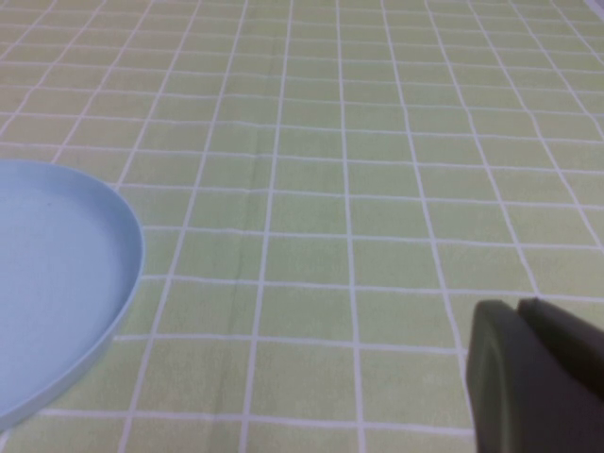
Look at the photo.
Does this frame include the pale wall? no
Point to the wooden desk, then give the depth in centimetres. not in the image
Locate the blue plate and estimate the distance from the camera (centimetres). (47, 274), 30.6 cm
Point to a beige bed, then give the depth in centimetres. not found
